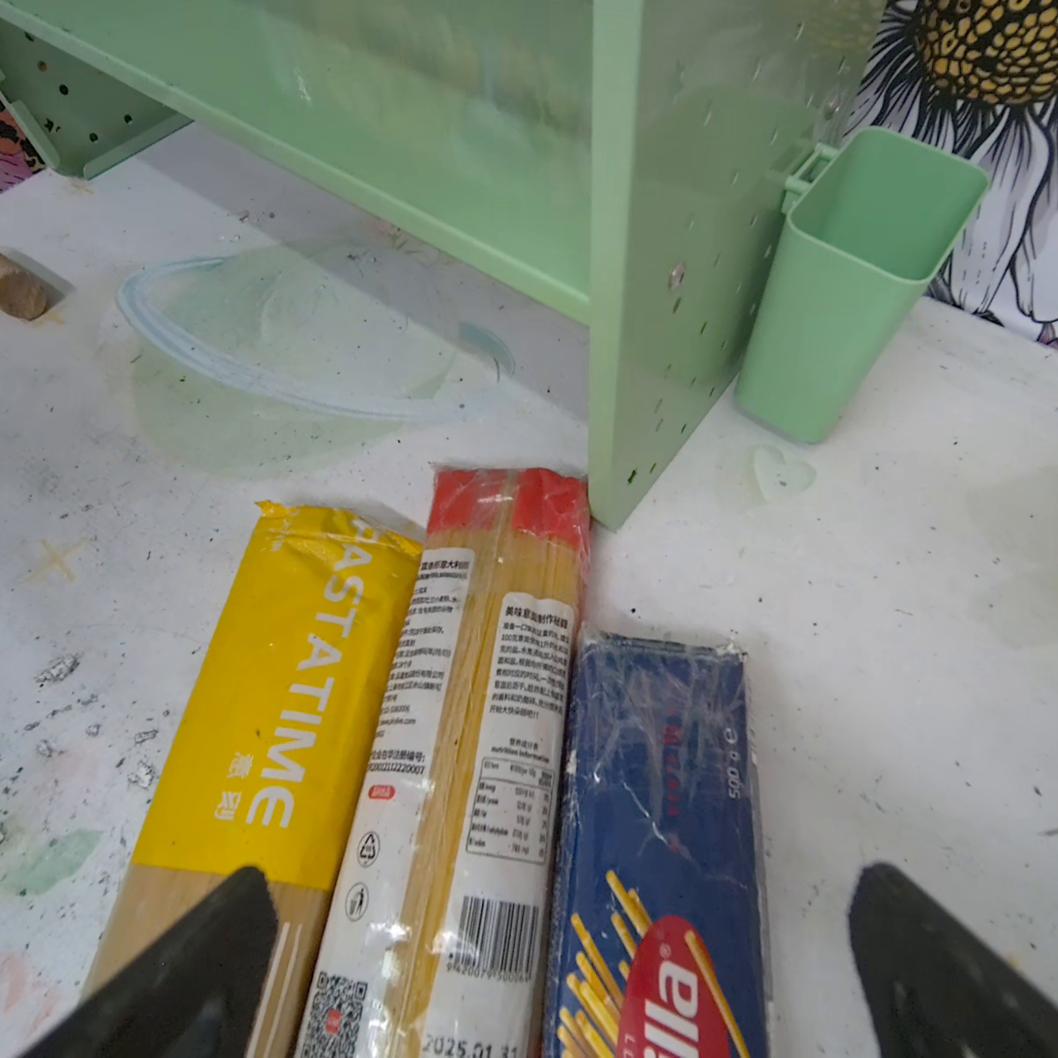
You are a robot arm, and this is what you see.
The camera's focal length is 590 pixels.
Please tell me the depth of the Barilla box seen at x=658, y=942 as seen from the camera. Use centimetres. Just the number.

18.2

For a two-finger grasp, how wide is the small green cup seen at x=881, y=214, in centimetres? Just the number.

5.8

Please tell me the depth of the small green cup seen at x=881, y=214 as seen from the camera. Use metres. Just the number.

0.287

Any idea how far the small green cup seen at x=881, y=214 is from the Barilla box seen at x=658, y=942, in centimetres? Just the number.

31.2

